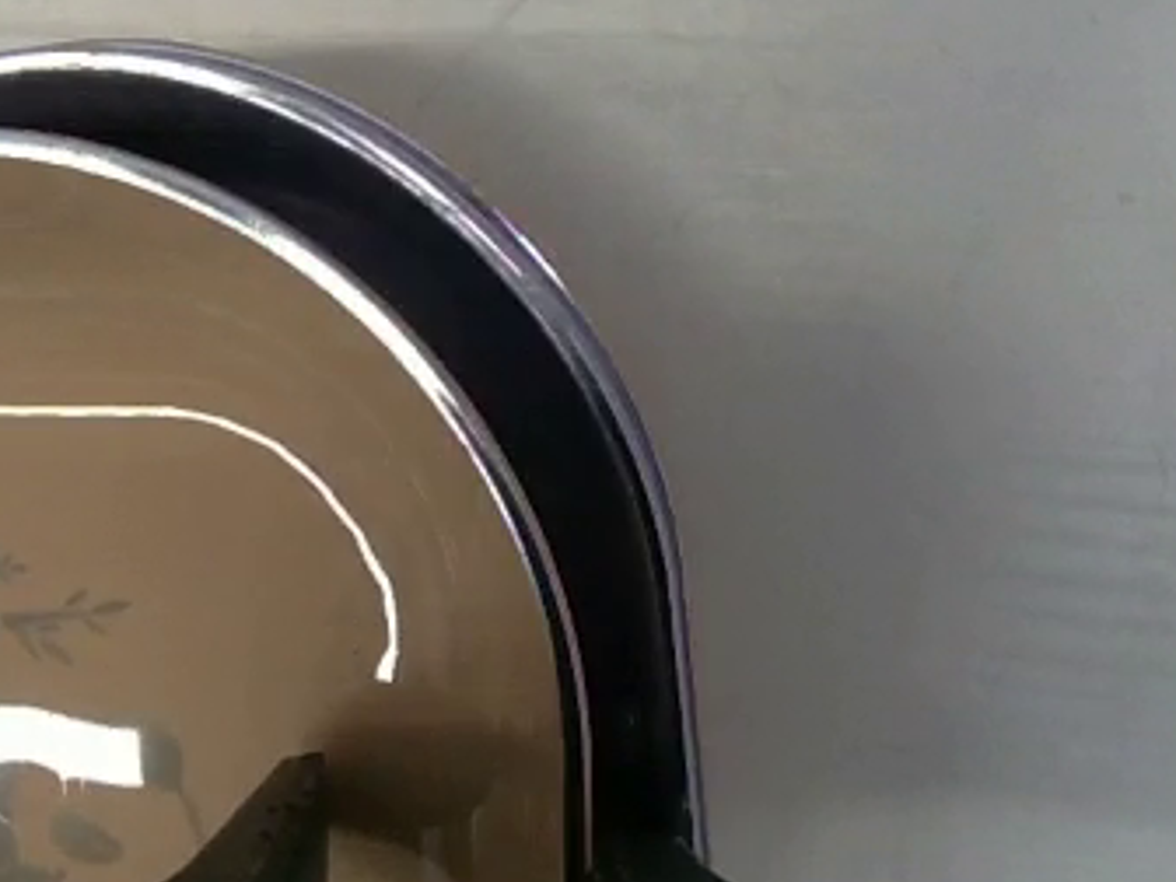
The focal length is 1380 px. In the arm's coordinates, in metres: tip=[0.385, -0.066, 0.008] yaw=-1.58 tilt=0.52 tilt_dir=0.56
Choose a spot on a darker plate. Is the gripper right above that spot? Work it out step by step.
Darker plate: at (498, 257)
Going straight down, the gripper lands at: (460, 766)
Gap right in the image ~ 0.002 m
Gap up in the image ~ 0.054 m
Image right, in the arm's axes = (cos(yaw), sin(yaw)) = (cos(-1.58), sin(-1.58)) = (-0.009, -1.000)
Image up, in the arm's axes = (-sin(yaw), cos(yaw)) = (1.000, -0.009)
Move = gap right * image right + gap up * image up = 0.002 * (-0.009, -1.000) + 0.054 * (1.000, -0.009) = (0.054, -0.002) m
Target = tip + move = (0.385, -0.066) + (0.054, -0.002) = (0.439, -0.068) m
Length of the move = sqrt(0.054**2 + (-0.002)**2) = 0.054 m
Lined up (within 0.02 m)? 0.054 >= 0.02, so no
